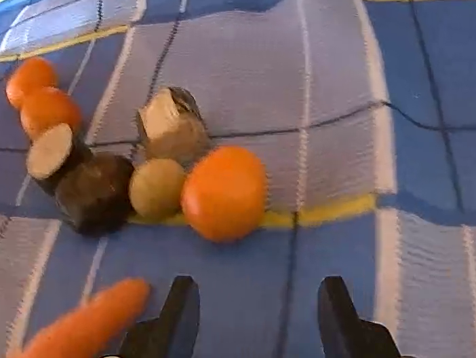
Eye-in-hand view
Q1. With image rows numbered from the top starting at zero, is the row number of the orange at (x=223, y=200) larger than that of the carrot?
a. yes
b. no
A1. b

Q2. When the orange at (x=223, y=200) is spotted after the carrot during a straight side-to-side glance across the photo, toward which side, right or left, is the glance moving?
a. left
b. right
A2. b

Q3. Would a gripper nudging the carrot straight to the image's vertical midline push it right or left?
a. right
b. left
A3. a

